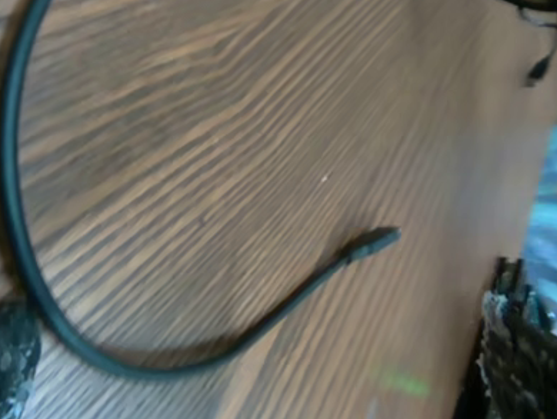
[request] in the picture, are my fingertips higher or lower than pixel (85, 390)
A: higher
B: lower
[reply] A
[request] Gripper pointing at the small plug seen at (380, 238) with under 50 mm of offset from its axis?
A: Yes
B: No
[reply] B
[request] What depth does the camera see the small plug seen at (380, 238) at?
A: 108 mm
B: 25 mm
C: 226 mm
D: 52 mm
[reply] C
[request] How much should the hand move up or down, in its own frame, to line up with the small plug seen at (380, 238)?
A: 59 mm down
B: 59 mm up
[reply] A
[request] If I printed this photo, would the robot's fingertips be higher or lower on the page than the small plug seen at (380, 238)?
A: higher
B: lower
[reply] B
